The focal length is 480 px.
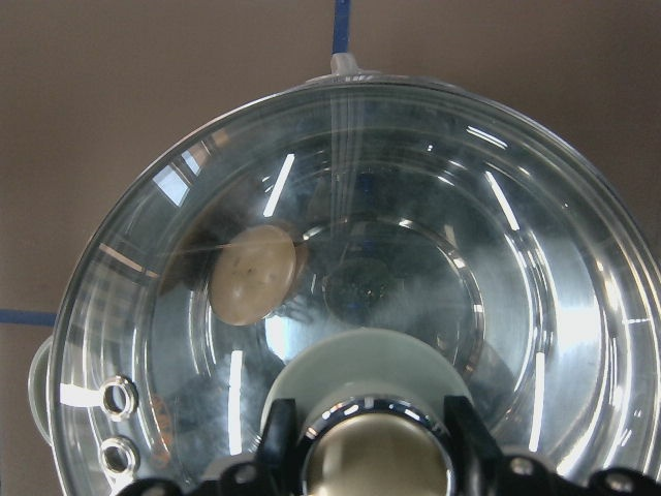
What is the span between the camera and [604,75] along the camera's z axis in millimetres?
305

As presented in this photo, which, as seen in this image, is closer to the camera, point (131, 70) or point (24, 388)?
point (131, 70)

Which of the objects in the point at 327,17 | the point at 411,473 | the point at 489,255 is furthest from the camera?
the point at 327,17

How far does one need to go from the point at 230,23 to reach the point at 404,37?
0.114 metres

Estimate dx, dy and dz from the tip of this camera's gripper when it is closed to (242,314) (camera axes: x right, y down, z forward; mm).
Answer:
(-56, -25, 75)

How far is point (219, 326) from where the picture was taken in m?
0.228

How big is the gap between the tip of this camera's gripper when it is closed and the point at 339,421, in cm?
2.6

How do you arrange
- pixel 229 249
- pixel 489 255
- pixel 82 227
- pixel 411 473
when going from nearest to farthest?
1. pixel 411 473
2. pixel 229 249
3. pixel 489 255
4. pixel 82 227

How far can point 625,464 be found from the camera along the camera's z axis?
196mm

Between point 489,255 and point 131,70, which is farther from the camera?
point 131,70

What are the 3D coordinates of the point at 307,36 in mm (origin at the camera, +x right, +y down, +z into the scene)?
(-17, -138, 313)

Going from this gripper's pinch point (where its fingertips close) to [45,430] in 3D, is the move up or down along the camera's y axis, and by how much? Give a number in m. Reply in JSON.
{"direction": "down", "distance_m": 0.026}

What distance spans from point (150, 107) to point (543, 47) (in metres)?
0.260

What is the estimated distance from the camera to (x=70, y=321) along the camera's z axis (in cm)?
18.7

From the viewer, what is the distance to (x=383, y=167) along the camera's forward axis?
228 mm

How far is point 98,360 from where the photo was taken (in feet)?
0.630

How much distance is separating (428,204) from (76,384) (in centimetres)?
18.0

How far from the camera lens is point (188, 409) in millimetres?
215

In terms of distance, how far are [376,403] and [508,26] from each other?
0.881ft

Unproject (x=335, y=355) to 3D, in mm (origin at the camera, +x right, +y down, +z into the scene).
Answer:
(1, 36, 161)

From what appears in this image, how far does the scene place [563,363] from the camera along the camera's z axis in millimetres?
224

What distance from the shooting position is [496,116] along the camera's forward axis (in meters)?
0.181

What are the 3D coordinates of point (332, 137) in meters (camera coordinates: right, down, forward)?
(0.000, -0.046, 0.202)

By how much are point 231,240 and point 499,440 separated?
0.172 metres

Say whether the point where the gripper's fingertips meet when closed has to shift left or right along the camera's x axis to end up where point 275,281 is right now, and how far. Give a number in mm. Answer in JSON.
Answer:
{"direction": "left", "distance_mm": 40}

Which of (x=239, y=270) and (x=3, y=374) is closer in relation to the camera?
(x=239, y=270)

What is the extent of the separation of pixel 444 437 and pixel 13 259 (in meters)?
0.330
